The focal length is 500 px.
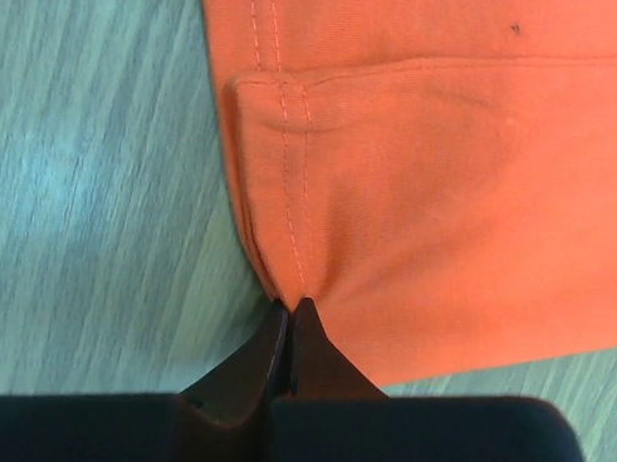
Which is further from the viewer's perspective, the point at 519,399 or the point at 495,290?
the point at 495,290

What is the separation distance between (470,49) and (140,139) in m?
0.097

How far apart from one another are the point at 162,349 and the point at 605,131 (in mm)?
154

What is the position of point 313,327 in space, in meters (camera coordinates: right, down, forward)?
(0.001, 0.023, 0.116)

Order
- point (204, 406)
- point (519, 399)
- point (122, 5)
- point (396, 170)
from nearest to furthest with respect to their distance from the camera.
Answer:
point (519, 399)
point (204, 406)
point (122, 5)
point (396, 170)

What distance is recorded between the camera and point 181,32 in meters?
0.131

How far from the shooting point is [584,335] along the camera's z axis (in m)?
0.175

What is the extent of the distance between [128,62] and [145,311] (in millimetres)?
70

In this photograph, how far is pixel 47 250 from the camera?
5.43 inches

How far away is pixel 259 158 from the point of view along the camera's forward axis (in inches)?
5.49

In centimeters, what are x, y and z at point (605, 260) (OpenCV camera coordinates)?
(10.1, 1.0, 16.8)

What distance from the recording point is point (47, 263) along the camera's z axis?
139 mm

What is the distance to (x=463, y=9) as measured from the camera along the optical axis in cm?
14.1

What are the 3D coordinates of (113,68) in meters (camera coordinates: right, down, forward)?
(-0.051, -0.042, 0.130)

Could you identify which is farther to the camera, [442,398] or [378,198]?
[378,198]

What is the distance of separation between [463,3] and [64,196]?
123 millimetres

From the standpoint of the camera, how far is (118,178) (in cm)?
13.7

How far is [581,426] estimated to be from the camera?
0.187m

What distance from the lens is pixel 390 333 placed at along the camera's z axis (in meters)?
0.159

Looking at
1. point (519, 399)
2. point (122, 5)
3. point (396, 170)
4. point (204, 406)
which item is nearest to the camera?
point (519, 399)

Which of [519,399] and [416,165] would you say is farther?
[416,165]

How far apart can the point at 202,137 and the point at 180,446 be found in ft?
0.362

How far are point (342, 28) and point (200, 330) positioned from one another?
9.7cm
